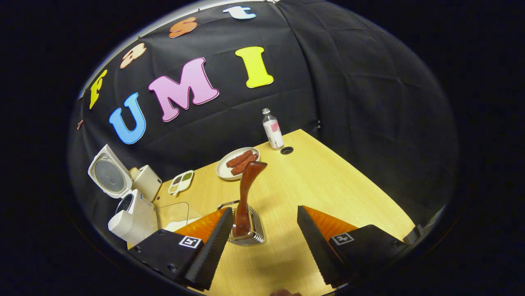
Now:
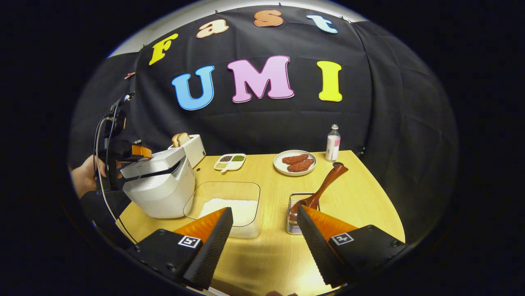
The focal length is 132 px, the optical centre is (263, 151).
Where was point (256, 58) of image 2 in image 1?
[173, 71]
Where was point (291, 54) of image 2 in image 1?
[206, 53]
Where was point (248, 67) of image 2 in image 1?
[167, 82]
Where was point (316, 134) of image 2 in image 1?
[258, 125]
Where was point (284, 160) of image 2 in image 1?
[227, 164]
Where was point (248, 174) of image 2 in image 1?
[197, 190]
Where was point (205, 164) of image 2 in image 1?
[162, 191]
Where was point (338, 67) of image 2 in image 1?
[260, 50]
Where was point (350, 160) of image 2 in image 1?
[300, 140]
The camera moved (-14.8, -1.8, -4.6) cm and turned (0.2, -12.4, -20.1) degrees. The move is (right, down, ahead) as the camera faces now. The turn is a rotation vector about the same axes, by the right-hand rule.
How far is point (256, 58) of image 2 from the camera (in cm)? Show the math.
Same point in image 1: (173, 71)
Lens distortion: too large to triangulate
Depth by eye ≈ 58.5 cm
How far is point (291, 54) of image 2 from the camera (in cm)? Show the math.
Same point in image 1: (206, 53)
Lens distortion: too large to triangulate
Depth by eye ≈ 56.3 cm
